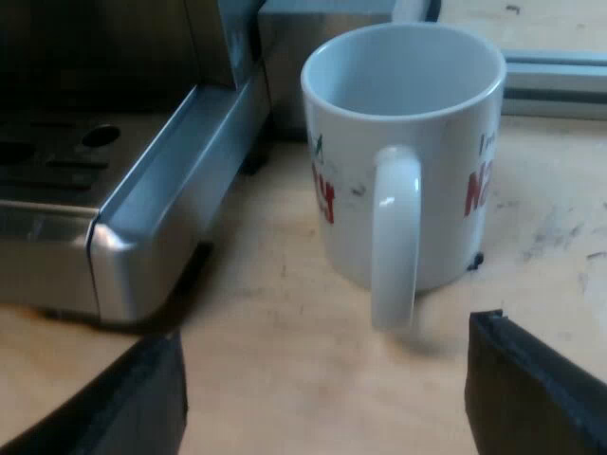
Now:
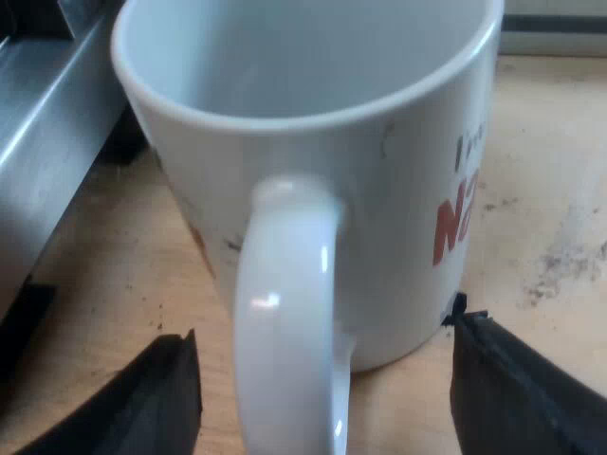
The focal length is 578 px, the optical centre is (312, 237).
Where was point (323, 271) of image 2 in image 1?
[416, 190]
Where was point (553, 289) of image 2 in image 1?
[540, 252]
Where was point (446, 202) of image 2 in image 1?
[473, 173]
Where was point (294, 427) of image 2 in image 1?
[398, 258]
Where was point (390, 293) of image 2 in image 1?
[439, 230]
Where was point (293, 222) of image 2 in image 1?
[398, 166]
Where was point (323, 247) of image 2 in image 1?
[416, 179]
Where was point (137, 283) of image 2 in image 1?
[266, 244]
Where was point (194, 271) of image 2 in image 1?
[304, 238]
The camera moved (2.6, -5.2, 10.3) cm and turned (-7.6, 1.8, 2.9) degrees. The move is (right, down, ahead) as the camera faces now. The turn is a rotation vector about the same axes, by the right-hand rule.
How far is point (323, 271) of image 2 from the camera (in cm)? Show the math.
Same point in image 1: (416, 190)
Lens distortion: small
Without the rotation = (416, 190) rotated by (7.6, -1.8, -2.9) degrees = (395, 107)
Parallax in y = 107 - 271 = -164 px
Pixels from centre = 107 - 237 = -130 px
Depth = (focal length × move down - pixels from centre × move ahead) / parallax = (578 × (-5.2) - (-130) × 10.3) / (-164) = (-3005.6 - (-1339)) / (-164) = -1666.6 / (-164) = 10.2 cm
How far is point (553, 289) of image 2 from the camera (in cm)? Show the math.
Same point in image 1: (540, 252)
Lens distortion: small
Without the rotation = (540, 252) rotated by (7.6, -1.8, -2.9) degrees = (519, 164)
Parallax in y = 164 - 289 = -125 px
Pixels from centre = 164 - 237 = -73 px
Depth = (focal length × move down - pixels from centre × move ahead) / parallax = (578 × (-5.2) - (-73) × 10.3) / (-125) = (-3005.6 - (-751.9)) / (-125) = -2253.7 / (-125) = 18.0 cm
